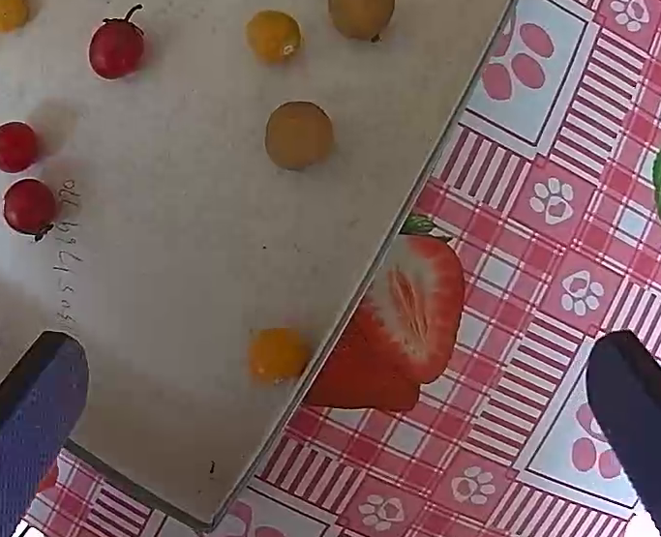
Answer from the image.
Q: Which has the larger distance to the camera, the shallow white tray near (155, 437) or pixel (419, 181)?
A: The shallow white tray near (155, 437)
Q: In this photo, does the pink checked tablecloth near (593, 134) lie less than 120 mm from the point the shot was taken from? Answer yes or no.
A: No
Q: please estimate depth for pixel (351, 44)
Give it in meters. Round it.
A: 0.22 m
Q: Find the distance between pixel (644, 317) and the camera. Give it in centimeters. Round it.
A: 23 cm
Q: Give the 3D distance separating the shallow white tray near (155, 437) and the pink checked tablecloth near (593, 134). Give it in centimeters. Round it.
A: 22 cm
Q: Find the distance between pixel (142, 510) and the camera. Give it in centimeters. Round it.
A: 25 cm
